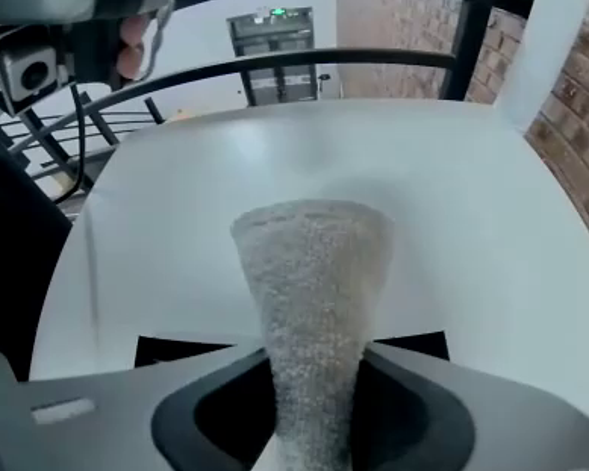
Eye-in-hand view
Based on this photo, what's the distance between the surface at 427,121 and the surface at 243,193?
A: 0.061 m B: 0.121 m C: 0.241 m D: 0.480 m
C
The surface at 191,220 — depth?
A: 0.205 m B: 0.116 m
A
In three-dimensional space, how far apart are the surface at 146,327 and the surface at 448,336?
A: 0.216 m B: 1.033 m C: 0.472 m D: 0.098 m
A
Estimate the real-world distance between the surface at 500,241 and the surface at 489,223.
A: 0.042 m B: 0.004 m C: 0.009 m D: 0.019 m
D
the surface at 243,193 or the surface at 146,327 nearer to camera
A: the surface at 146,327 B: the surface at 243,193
A
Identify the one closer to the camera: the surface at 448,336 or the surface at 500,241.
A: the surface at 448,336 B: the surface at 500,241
A
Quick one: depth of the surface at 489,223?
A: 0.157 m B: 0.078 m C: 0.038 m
A
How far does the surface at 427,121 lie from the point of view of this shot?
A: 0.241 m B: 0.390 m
A
